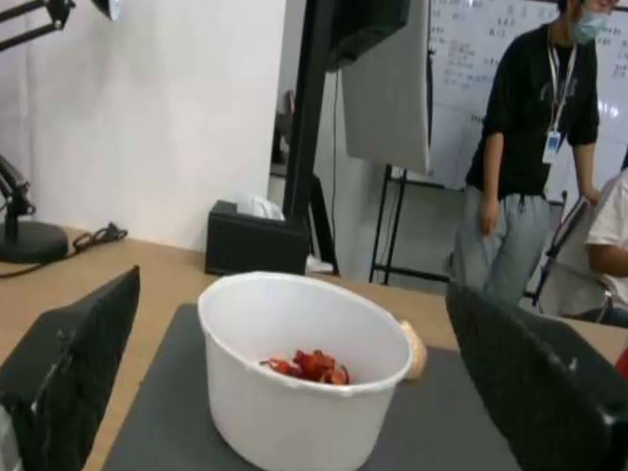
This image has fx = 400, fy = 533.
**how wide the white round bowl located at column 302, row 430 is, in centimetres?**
Approx. 18.1 centimetres.

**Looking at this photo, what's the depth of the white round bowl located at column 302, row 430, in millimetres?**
Approx. 346 millimetres.

